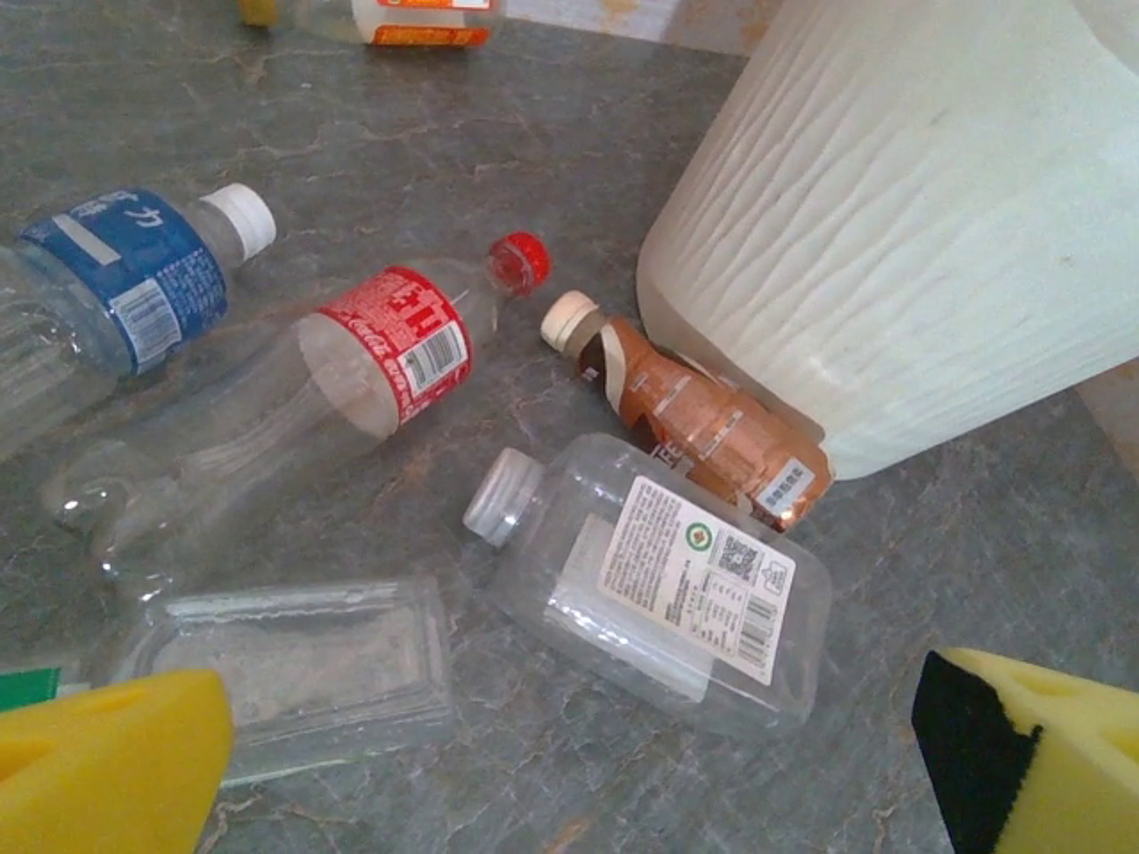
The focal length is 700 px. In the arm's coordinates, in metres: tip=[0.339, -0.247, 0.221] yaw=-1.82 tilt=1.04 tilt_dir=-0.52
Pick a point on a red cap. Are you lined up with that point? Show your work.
Red cap: at (520, 258)
Spot straight below the gripper: (349, 782)
Gap right in the picture ≈ 0.042 m
Gap up in the picture ≈ 0.235 m
Picture right, in the arm's axes = (cos(yaw), sin(yaw)) = (cos(-1.82), sin(-1.82)) = (-0.247, -0.969)
Picture up, in the arm's axes = (-sin(yaw), cos(yaw)) = (0.969, -0.247)
Move = gap right * picture right + gap up * picture up = 0.042 * (-0.247, -0.969) + 0.235 * (0.969, -0.247) = (0.217, -0.099) m
New position = tip + move = (0.339, -0.247) + (0.217, -0.099) = (0.556, -0.346) m
Distance to move = sqrt(0.217^2 + (-0.099)^2) = 0.239 m
Lined up (within 0.02 m)? 0.239 >= 0.02, so no
